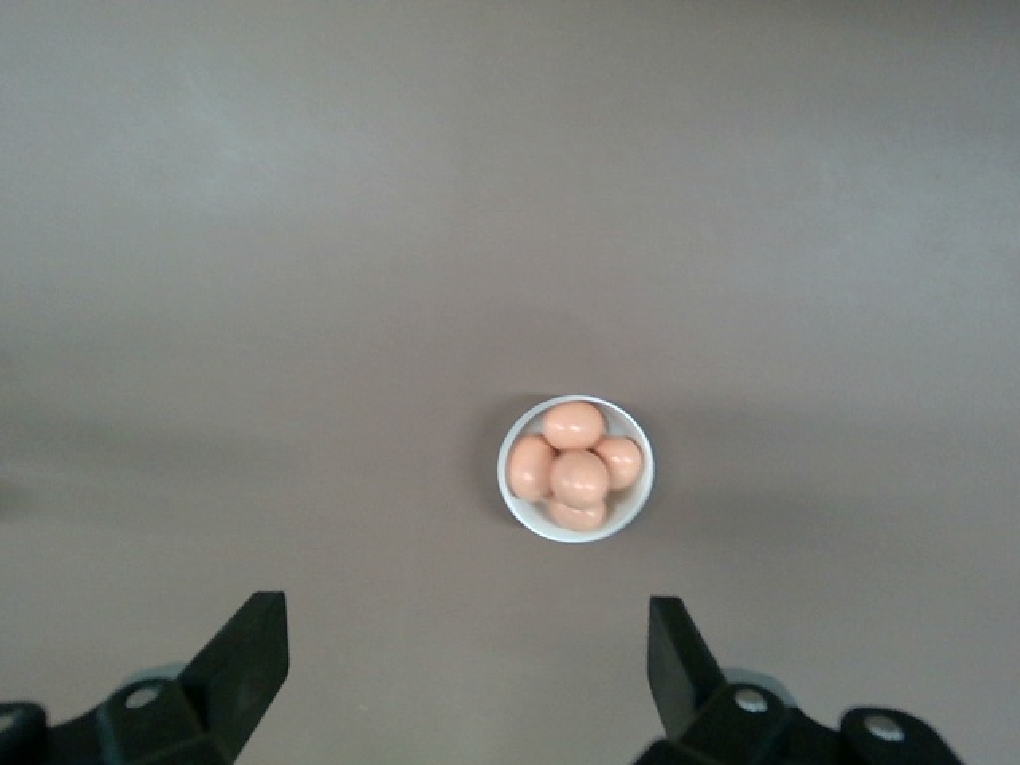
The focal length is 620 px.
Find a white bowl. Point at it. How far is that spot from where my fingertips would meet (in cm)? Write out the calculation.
Where the fingertips would meet: pixel (473, 609), depth ~ 16.4 cm
White bowl: pixel (625, 502), depth ~ 48.9 cm
Ahead = object depth - fingertip depth = 48.9 - 16.4 = 32.5 cm
Right of the fingertips ~ 9.9 cm
Down from the fingertips ~ 3.4 cm
Distance = sqrt(ahead**2 + right**2 + down**2) = sqrt(32.5**2 + 9.9**2 + 3.4**2) = 34.1 cm
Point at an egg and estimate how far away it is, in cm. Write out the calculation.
Pixel: (571, 426)
Opposite edges: (544, 426), (604, 426)
Apparent size = 604 - 544 = 60 px
Real size ~ 4.8 cm
Depth = focal length * real size / apparent size = 620 * 4.8 / 60 = 49.6 cm
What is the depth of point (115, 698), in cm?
10.4
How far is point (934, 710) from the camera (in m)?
0.575
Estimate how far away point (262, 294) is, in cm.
49.0
